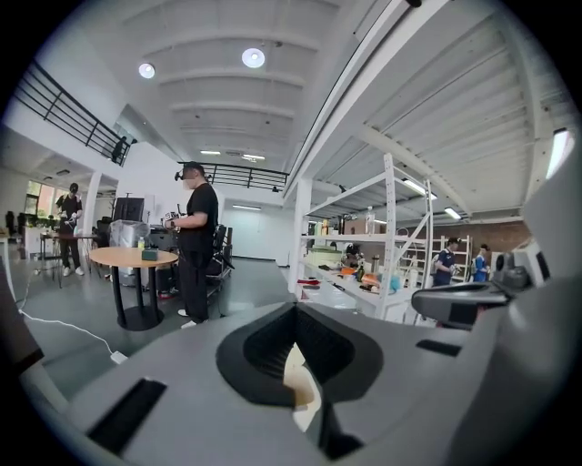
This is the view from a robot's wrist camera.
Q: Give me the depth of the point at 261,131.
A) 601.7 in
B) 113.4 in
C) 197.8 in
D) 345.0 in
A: C)
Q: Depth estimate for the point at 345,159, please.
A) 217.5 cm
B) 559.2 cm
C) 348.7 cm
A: A)
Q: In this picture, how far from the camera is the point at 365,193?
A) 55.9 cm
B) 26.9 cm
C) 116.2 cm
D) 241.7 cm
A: C)
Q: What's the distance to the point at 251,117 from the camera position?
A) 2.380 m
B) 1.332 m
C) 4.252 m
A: C)
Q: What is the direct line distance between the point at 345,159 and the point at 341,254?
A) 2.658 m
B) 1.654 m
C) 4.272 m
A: B)
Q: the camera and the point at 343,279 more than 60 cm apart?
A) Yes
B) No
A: A)
